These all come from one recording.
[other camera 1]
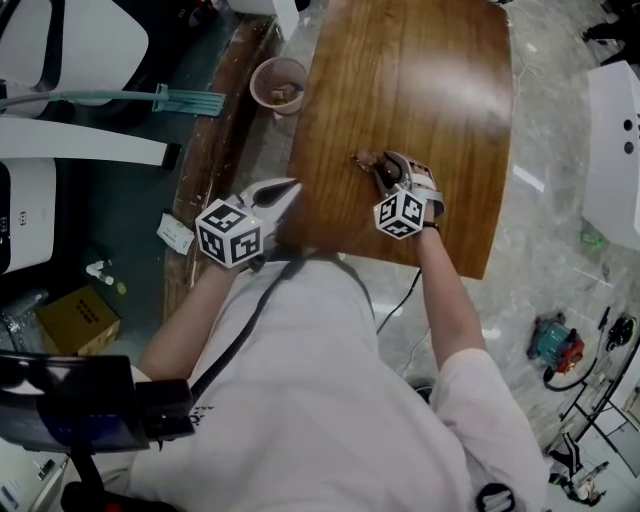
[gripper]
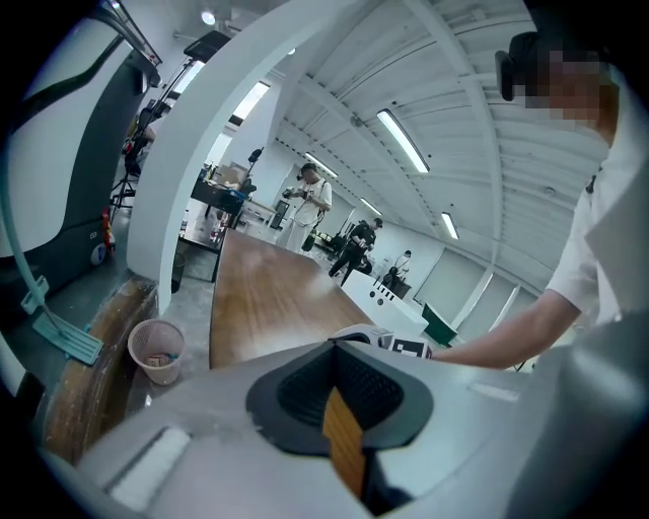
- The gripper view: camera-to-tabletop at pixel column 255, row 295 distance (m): 0.39
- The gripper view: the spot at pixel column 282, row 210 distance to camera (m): 5.12
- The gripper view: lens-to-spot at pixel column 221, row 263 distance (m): 0.42
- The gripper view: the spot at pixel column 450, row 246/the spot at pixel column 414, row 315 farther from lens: spot at pixel column 450, row 246
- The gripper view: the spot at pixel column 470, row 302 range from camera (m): 3.24
